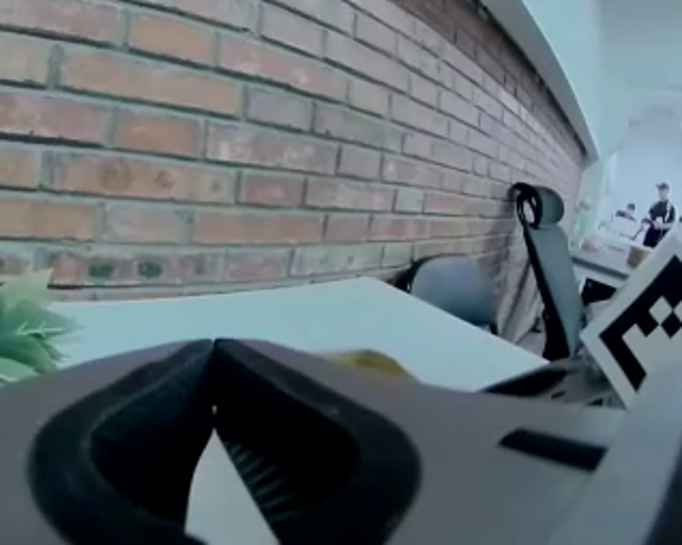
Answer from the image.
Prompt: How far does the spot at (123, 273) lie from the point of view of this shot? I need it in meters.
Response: approx. 0.336 m

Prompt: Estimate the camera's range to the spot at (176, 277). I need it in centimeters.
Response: approx. 39.1 cm

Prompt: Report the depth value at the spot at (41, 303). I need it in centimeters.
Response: approx. 18.5 cm

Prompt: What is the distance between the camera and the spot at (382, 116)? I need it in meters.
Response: approx. 0.564 m

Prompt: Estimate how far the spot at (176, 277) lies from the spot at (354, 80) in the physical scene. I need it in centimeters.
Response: approx. 41.9 cm

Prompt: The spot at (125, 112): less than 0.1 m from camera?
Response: no

